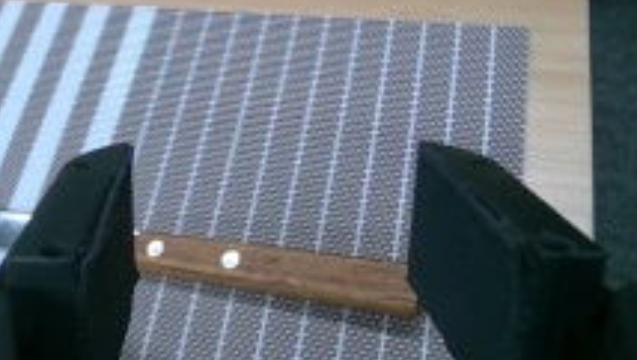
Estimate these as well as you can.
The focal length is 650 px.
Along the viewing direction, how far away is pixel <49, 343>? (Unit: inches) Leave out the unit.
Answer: 2.7
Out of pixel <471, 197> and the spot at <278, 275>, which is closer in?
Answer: pixel <471, 197>
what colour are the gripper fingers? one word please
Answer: black
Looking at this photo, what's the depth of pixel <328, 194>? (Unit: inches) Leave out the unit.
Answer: 9.2
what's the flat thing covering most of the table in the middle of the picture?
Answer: a striped woven placemat
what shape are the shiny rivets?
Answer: small and round
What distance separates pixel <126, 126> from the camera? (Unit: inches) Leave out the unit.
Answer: 9.9
